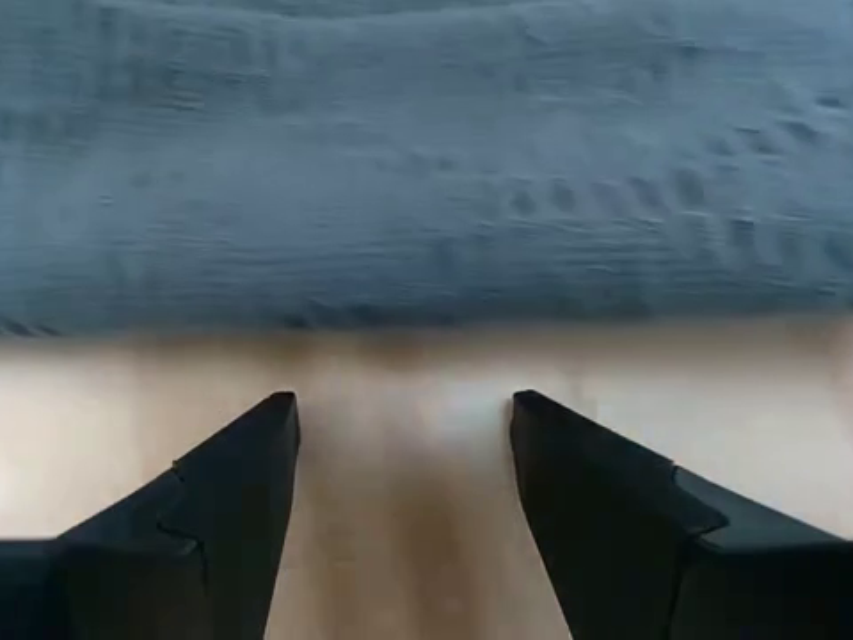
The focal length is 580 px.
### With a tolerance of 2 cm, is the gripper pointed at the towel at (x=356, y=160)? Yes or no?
No

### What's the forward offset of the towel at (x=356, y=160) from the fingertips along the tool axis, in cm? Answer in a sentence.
In the pointing direction, the distance still to close between the jaws and the towel at (x=356, y=160) is 2.5 cm.

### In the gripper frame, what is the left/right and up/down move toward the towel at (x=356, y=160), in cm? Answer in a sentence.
The alignment correction needed for the towel at (x=356, y=160) in the gripper's own frame is 1.1 cm to the left and 4.5 cm up.

